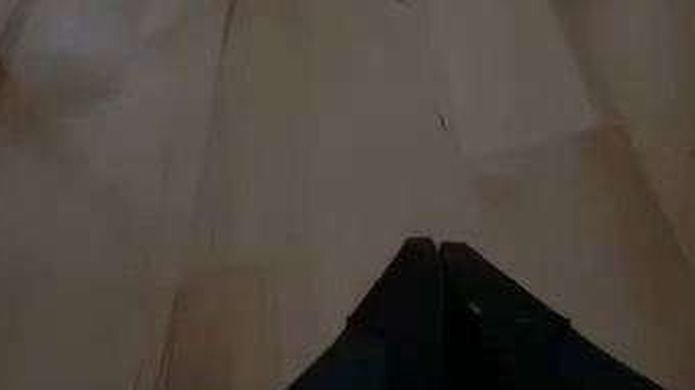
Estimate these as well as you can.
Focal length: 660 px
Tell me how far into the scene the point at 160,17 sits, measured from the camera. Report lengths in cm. 32.0 cm.
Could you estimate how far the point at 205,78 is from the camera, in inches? 10.8 in.
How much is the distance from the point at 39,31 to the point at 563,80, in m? 0.276 m.
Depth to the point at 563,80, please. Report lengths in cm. 20.9 cm.
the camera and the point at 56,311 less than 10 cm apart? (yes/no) No.
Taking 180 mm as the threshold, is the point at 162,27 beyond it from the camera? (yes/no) Yes.
